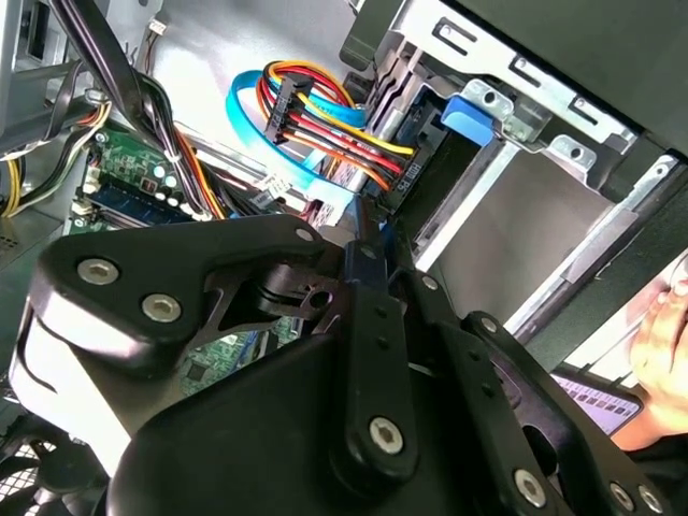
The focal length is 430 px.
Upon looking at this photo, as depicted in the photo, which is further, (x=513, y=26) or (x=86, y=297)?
(x=513, y=26)

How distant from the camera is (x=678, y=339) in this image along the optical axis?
33.7cm

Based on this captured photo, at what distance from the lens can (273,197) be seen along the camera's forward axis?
0.864ft

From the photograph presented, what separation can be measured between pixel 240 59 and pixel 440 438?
10.50 inches

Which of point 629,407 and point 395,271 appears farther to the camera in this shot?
point 629,407

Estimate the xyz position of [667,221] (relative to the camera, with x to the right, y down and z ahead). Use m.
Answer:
(0.105, -0.010, 0.136)

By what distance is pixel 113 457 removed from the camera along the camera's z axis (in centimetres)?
6.7

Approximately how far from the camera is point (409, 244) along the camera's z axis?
145 mm

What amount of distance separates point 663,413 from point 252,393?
1.578 feet

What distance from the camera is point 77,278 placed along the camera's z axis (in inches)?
2.75

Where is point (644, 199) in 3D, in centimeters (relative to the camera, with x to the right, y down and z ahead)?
(9.9, -1.8, 13.8)

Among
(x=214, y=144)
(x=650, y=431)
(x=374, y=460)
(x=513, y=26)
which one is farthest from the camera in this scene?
(x=650, y=431)

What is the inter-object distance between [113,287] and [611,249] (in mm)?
150

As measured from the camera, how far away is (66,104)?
0.21 meters

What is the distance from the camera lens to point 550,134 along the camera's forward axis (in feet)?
0.46

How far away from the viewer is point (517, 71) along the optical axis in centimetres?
11.9

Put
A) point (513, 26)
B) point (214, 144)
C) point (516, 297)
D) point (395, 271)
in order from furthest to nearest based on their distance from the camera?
point (214, 144), point (516, 297), point (395, 271), point (513, 26)

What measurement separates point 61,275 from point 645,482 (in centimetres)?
11.9

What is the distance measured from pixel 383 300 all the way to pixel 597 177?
0.304 ft

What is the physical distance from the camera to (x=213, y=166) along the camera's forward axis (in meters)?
0.30

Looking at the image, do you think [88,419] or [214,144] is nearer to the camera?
[88,419]

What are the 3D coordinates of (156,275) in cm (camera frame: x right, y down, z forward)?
(-3.4, 0.4, 7.8)
